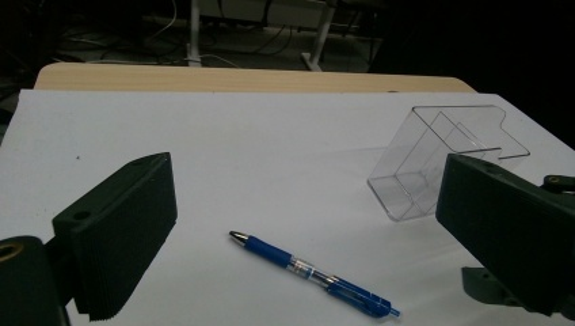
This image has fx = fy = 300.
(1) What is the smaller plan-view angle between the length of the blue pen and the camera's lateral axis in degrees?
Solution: 22
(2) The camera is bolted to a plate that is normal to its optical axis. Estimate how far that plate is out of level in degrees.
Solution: 47
